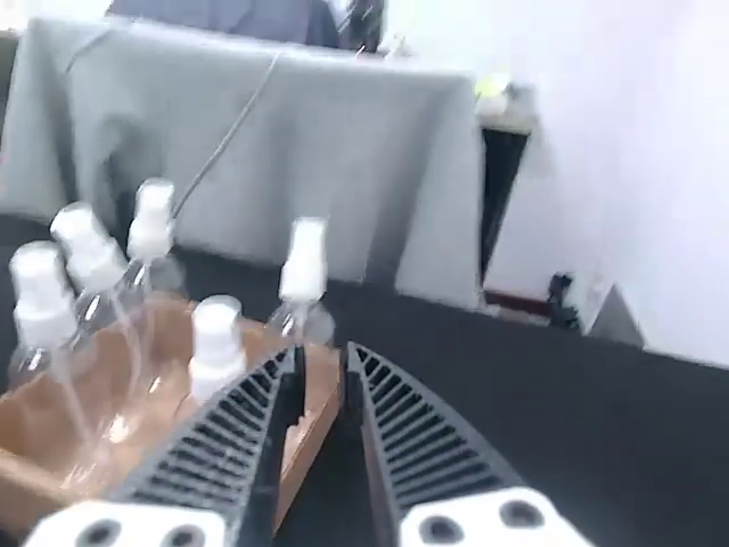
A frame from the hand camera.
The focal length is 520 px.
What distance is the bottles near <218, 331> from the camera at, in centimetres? 20.8
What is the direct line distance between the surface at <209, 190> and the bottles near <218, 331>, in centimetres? 48.2
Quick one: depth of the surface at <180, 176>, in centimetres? 66.1
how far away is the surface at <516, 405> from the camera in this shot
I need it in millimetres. 372
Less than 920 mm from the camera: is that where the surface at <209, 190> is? yep
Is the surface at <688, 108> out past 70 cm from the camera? yep
